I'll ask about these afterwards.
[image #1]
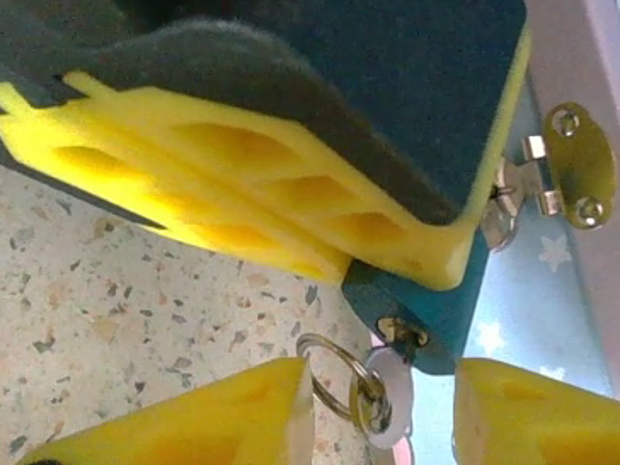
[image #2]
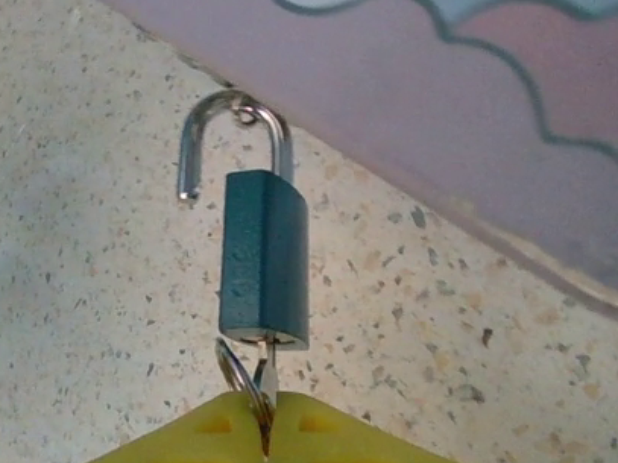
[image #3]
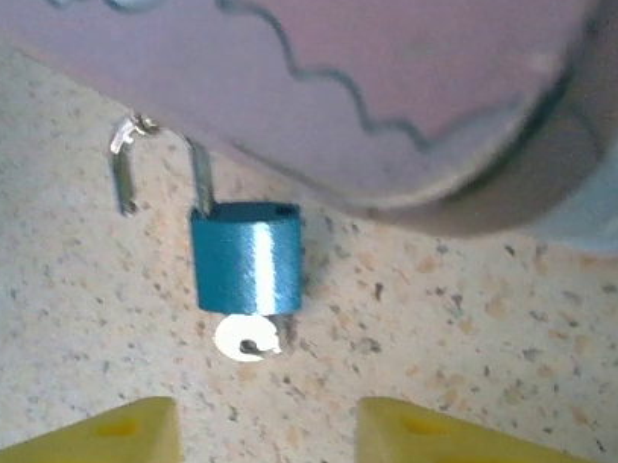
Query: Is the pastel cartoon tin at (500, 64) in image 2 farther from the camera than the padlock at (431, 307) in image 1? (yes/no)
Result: No
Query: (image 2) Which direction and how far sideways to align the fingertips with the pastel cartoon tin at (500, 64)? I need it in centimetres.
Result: 1.9 cm right
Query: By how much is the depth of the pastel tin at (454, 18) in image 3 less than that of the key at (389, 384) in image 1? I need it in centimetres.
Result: 5.4 cm
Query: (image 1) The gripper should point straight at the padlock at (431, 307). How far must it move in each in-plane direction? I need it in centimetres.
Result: 0.7 cm right, 0.9 cm up
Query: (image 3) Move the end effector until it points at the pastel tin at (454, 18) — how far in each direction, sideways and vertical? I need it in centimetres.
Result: 1.3 cm right, 6.5 cm up
